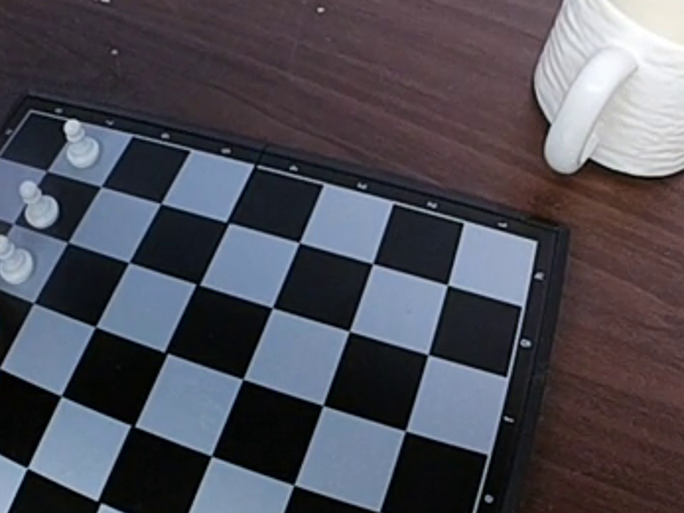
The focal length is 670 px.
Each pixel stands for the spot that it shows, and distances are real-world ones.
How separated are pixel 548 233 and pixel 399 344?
8.6cm

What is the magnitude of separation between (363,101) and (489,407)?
6.84 inches

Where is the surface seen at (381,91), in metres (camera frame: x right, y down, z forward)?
(0.021, -0.087, 0.346)

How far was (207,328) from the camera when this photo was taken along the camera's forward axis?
25.7 centimetres

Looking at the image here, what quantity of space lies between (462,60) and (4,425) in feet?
0.97

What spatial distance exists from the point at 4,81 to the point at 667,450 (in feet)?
1.29

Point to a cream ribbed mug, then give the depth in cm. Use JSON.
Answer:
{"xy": [643, 54], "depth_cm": 25.8}

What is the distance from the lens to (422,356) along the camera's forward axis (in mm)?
254

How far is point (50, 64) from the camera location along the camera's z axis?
1.173 ft

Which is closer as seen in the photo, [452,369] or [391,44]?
[452,369]

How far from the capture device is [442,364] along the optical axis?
0.827ft

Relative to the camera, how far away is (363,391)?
246 millimetres

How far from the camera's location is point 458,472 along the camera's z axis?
23.1 cm

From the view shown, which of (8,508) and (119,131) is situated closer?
(8,508)

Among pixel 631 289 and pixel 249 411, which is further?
pixel 631 289

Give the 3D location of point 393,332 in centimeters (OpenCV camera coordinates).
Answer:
(2.0, 2.9, 25.9)

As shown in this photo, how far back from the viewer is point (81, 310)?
0.26 m

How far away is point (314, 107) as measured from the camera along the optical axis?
13.36 inches
